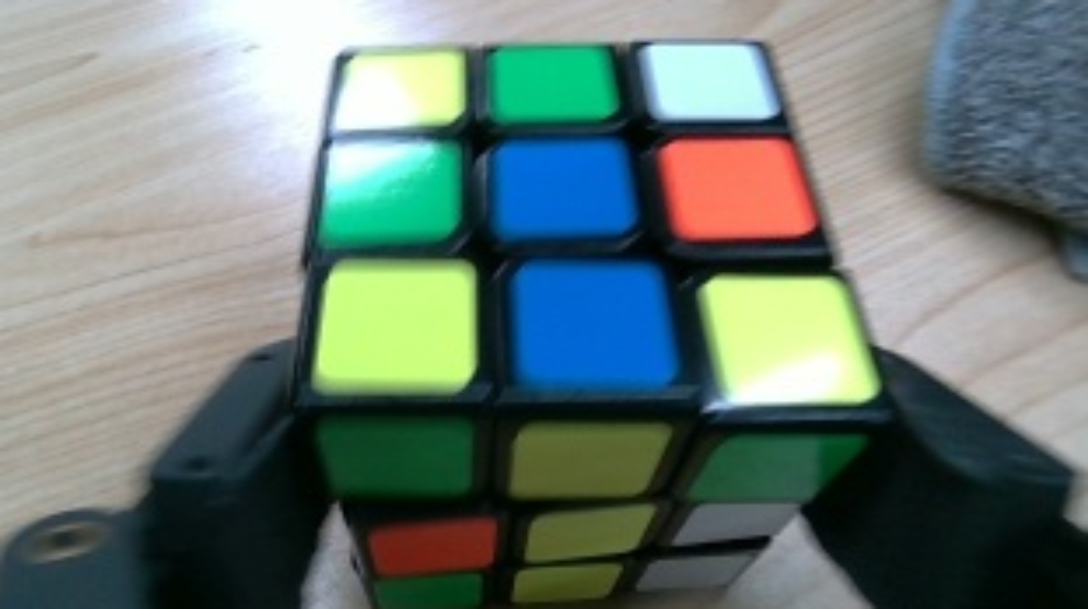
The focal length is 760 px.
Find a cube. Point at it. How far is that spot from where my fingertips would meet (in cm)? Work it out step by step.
Where the fingertips would meet: at (556, 387), depth ≈ 11.2 cm
Cube: at (585, 306), depth ≈ 7.0 cm
Forward = object depth - fingertip depth = 7.0 - 11.2 = -4.2 cm
Right of the fingertips ≈ -0.1 cm
Down from the fingertips ≈ -0.8 cm
Total distance = √(forward² + right² + down²) = √((-4.2)² + (-0.1)² + (-0.8)²) = 4.3 cm
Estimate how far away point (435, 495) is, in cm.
7.5
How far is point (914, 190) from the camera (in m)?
0.16
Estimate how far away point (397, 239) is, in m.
0.07
